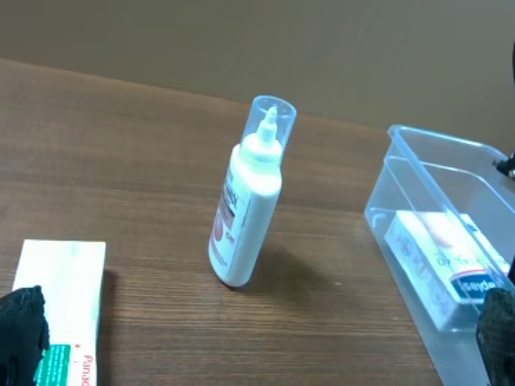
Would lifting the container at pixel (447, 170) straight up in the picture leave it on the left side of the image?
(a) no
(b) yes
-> (a)
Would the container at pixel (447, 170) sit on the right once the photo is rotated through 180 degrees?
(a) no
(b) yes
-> (a)
